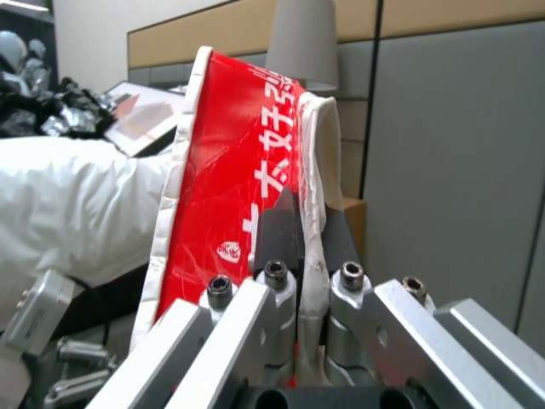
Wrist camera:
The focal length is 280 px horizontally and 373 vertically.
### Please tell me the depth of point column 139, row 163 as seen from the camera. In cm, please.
84.3

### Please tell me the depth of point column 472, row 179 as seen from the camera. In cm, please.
90.1

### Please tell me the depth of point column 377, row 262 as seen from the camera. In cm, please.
116.2

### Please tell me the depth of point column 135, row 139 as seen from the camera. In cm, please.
99.3

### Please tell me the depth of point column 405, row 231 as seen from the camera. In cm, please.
106.7

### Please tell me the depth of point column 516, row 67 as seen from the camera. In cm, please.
79.2

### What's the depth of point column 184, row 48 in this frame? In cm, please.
186.4

